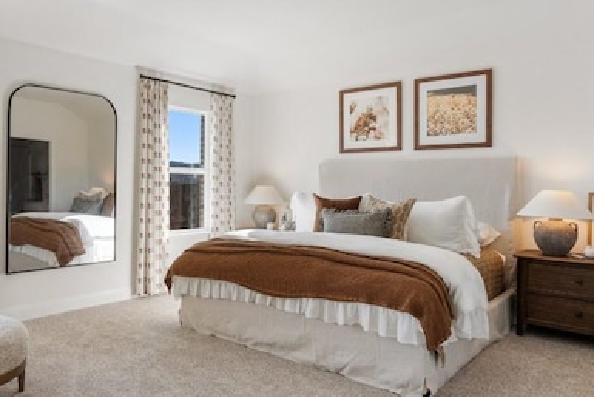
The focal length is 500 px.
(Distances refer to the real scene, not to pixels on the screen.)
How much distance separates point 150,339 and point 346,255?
1.56 meters

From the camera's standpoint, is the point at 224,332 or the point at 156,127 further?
the point at 156,127

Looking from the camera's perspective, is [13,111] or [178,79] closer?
[13,111]

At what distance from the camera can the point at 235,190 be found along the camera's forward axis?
6.00 metres

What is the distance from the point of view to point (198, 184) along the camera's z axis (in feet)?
18.7

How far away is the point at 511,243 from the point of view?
4414 millimetres

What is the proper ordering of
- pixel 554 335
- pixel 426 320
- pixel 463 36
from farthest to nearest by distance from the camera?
pixel 463 36, pixel 554 335, pixel 426 320

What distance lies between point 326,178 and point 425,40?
1648 millimetres

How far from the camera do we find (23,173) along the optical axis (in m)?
3.97

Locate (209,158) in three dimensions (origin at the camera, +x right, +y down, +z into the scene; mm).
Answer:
(-1042, -470, 5750)

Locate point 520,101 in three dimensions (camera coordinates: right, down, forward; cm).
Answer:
(187, -82, 443)

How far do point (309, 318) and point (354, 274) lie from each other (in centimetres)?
43

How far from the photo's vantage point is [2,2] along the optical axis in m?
3.47

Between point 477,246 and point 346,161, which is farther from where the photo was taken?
point 346,161

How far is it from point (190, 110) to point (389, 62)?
2174 millimetres

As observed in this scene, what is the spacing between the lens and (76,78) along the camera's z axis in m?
4.36

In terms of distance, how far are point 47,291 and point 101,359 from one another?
1.47m

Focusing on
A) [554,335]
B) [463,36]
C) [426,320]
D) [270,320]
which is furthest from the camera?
[463,36]

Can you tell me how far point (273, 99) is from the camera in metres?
6.02

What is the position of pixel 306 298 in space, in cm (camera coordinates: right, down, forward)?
(5, 62, 311)

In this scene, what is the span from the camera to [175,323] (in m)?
3.96

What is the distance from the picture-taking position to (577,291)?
3.68 m

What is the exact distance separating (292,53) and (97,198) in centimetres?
260
